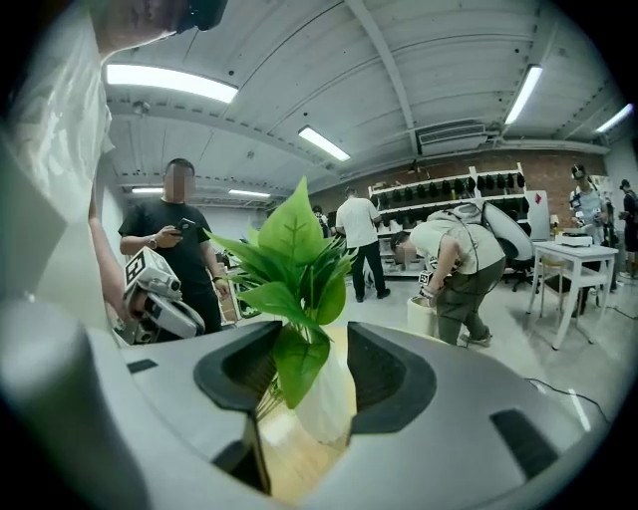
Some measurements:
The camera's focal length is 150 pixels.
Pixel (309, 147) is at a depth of 2.7 m.
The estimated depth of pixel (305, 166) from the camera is 3.5 m.
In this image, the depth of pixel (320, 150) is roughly 2.8 m.
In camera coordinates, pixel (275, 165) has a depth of 3.2 m.
